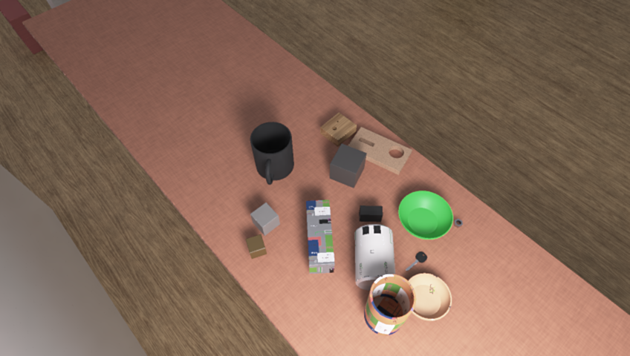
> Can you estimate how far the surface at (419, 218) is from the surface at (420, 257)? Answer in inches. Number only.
3.5
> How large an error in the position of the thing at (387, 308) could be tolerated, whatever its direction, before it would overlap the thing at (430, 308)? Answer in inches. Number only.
0.2
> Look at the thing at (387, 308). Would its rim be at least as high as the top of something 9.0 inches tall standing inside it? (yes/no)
No.
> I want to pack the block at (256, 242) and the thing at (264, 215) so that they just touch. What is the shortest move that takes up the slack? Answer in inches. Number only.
0.4
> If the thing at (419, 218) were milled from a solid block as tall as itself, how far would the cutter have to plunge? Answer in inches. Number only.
1.2
